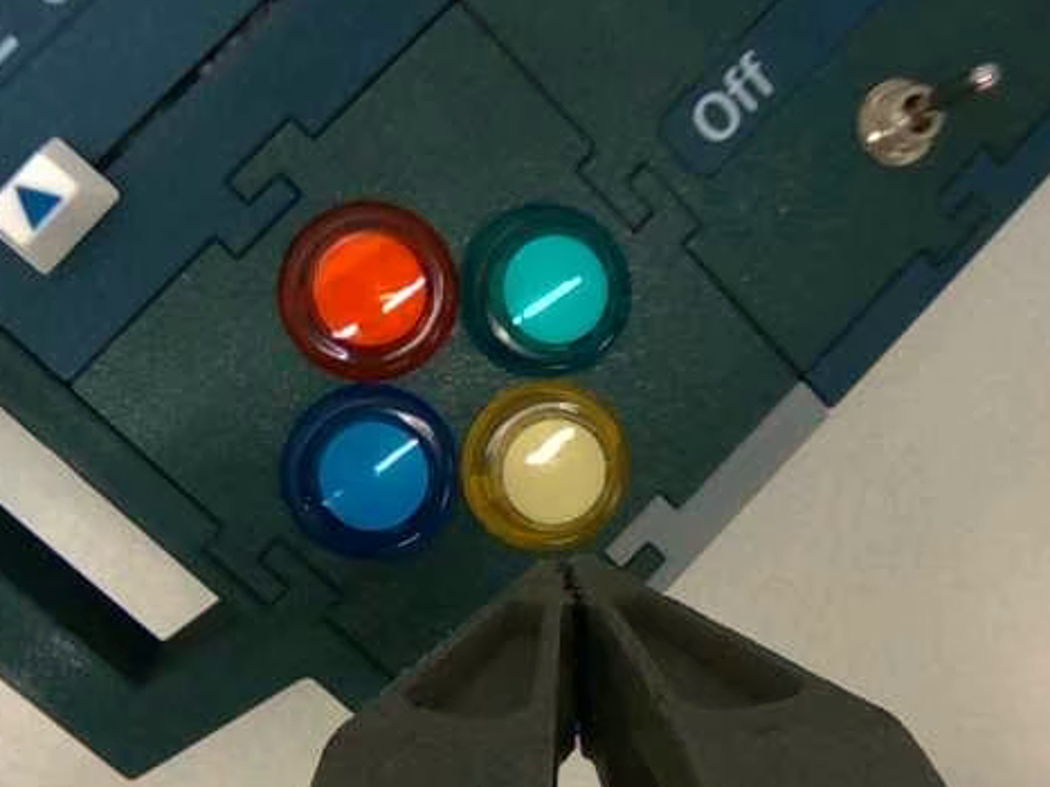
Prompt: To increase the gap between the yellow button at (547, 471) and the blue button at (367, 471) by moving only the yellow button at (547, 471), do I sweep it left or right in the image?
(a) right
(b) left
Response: a

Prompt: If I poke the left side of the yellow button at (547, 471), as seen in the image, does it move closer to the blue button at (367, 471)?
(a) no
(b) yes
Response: a

